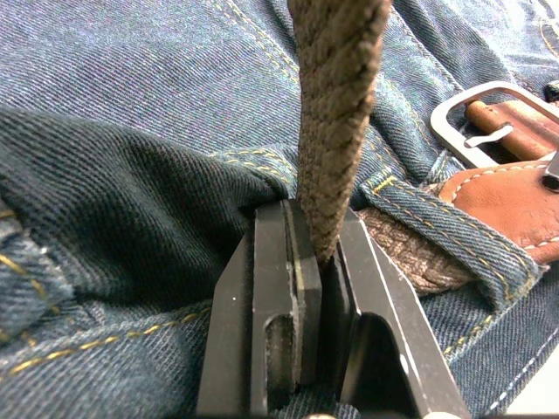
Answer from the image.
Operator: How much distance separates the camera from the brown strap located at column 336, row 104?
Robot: 5 centimeters
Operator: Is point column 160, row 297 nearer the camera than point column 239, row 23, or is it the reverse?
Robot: Point column 160, row 297
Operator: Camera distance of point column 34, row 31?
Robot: 10 centimeters
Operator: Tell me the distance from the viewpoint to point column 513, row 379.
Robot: 9 centimeters
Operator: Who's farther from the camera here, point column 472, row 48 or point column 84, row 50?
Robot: Point column 472, row 48
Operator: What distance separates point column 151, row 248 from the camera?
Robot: 7 centimeters
